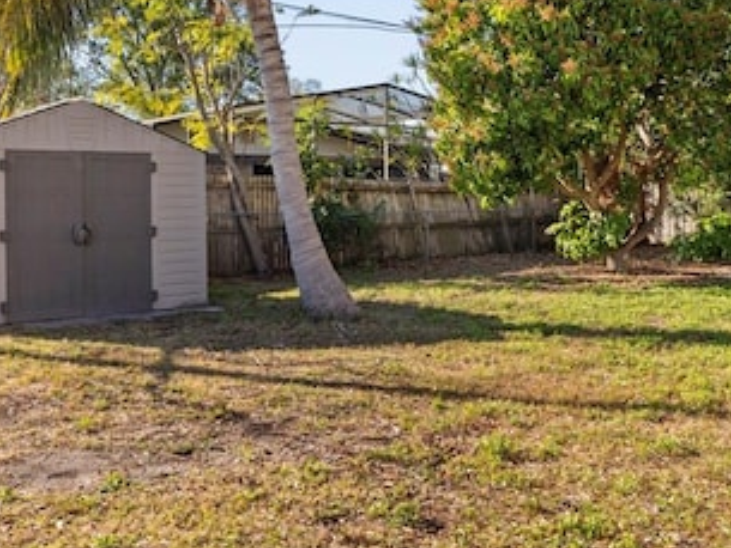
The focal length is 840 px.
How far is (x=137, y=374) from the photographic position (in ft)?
18.7

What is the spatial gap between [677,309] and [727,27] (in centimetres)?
318

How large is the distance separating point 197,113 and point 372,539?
32.4ft

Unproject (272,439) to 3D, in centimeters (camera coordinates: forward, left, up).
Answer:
(421, 45, -79)

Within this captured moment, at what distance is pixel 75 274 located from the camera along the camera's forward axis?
25.8 ft

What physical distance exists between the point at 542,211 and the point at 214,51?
6631 millimetres

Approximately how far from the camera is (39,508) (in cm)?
339

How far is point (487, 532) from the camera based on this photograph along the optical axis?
3.06 m

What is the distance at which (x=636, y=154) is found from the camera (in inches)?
401

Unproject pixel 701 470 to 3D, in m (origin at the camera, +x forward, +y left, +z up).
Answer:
(3.63, -1.43, -0.83)

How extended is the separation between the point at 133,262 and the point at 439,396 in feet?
13.9

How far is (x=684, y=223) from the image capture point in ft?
47.3

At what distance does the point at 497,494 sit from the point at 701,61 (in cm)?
688

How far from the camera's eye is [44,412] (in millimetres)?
4785

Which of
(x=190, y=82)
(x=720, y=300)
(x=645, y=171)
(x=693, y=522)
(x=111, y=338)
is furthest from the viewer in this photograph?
(x=190, y=82)

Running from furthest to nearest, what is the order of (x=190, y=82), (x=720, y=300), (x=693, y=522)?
(x=190, y=82) > (x=720, y=300) > (x=693, y=522)

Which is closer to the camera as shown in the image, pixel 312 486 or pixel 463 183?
pixel 312 486

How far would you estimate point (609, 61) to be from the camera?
27.9 feet

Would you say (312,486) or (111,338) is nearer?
(312,486)

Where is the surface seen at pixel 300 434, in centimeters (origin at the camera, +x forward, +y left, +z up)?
(427, 32, -78)

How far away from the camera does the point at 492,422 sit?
4.40 meters

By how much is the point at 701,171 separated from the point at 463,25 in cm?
312
